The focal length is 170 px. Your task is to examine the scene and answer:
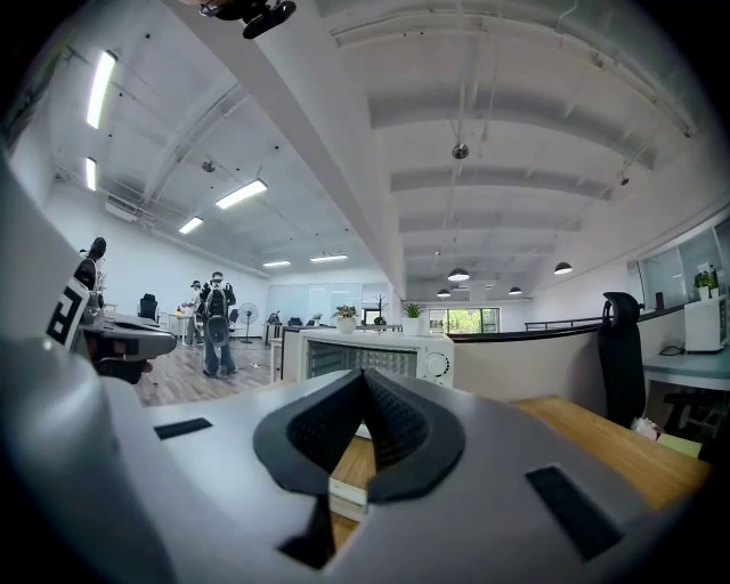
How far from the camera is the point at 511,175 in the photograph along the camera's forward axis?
2.253m

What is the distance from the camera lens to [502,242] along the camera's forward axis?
13.248 feet

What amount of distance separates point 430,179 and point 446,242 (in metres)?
2.029

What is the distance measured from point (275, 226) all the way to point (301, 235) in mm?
781

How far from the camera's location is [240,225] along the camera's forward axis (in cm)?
398.7

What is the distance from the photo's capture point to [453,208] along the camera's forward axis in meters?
3.296

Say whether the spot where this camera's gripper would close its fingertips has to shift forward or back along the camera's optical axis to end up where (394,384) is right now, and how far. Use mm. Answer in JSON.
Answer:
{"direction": "back", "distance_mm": 22}

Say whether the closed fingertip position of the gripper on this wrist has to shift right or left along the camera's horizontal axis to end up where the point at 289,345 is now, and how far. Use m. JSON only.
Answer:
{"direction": "left", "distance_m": 0.370}

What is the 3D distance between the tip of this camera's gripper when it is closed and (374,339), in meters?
0.308

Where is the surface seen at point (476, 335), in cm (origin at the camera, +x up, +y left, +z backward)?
(-19.2, -43.6, -60.5)

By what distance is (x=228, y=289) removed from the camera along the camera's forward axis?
224.0 cm

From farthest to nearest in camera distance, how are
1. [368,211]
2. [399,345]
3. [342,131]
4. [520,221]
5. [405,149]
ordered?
[520,221]
[405,149]
[368,211]
[342,131]
[399,345]

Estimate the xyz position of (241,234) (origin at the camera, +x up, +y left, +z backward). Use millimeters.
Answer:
(1620, 3800, -4421)

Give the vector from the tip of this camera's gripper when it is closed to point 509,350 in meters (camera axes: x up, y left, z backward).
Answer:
(-0.183, -0.540, -0.408)

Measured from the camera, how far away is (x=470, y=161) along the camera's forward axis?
221.3 cm

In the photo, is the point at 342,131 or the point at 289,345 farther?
the point at 342,131

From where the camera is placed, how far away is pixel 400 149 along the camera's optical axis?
7.302 feet

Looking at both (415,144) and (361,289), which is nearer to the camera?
(415,144)

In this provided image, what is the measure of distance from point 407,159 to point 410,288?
13.620 feet

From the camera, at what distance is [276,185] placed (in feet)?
9.335

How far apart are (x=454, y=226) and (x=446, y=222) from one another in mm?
243

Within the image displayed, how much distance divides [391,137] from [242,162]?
8.260ft

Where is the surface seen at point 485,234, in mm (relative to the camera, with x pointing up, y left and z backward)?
(1381, -3061, -3831)

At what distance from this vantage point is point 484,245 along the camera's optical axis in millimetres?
4297

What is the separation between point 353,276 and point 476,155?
4300mm

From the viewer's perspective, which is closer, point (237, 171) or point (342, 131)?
point (342, 131)

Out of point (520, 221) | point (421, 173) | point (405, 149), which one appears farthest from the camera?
point (520, 221)
